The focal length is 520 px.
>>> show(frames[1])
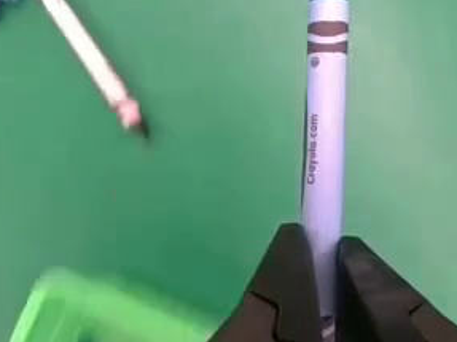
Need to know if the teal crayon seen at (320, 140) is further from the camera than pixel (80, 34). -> no
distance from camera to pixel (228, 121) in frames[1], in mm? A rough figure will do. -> 235
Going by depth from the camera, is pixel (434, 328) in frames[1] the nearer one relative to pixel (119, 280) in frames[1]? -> yes
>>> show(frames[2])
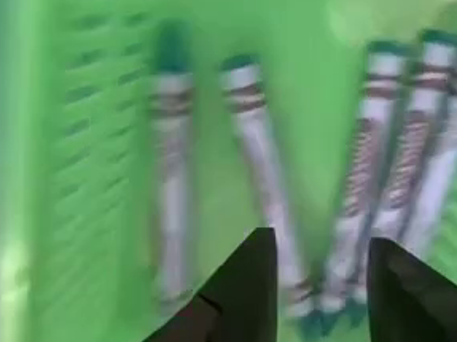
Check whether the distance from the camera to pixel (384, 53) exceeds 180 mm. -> no
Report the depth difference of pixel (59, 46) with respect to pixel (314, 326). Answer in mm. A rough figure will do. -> -67
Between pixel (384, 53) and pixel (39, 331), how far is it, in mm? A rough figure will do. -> 103
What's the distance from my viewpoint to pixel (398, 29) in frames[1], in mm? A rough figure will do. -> 230
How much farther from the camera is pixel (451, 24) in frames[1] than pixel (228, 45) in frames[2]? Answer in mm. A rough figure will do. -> 91
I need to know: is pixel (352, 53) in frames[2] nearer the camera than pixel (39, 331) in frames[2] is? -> no
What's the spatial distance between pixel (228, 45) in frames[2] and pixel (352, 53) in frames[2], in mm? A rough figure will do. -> 33
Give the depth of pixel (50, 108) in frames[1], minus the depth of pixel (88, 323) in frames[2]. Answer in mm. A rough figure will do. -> 102
